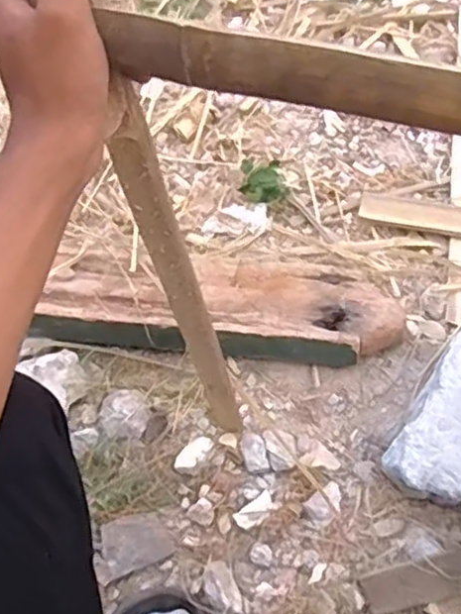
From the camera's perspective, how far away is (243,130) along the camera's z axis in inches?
37.03

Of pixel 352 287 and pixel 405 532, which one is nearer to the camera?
pixel 405 532

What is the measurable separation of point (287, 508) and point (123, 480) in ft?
0.580

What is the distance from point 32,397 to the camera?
39.1 cm

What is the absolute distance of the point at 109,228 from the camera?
90.1cm

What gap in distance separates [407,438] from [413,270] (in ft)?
0.803

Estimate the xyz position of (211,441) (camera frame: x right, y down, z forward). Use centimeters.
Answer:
(-2.0, 14.7, 75.0)

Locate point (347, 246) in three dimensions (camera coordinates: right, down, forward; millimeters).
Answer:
(149, -78, 843)

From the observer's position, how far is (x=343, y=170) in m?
0.905

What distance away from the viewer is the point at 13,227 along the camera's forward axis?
33.2cm

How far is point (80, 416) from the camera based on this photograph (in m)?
0.776

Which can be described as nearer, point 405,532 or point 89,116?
point 89,116

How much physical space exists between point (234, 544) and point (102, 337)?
270 mm

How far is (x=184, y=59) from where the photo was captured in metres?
0.334

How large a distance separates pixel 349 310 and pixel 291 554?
0.265m

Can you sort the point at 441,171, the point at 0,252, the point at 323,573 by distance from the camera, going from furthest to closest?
1. the point at 441,171
2. the point at 323,573
3. the point at 0,252

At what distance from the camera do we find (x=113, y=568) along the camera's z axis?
694 millimetres

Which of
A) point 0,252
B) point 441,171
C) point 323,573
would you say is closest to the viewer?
point 0,252

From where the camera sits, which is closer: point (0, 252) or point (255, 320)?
point (0, 252)

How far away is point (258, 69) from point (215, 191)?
58.0 cm

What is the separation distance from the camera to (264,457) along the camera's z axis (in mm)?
735

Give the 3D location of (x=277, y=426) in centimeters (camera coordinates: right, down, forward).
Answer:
(5.3, 13.3, 76.2)

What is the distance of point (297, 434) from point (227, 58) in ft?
1.671
